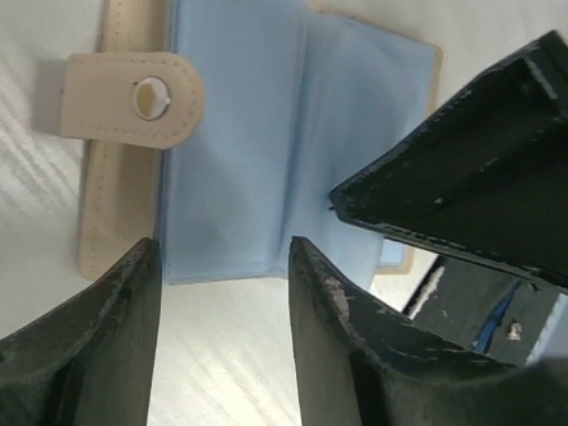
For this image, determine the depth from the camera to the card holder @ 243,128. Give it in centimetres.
18.0
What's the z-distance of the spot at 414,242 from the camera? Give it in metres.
0.180
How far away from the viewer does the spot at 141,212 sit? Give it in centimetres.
16.4
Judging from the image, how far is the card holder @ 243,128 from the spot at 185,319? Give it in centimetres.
6.6
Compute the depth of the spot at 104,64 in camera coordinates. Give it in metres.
0.137
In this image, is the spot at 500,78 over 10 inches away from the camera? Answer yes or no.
no
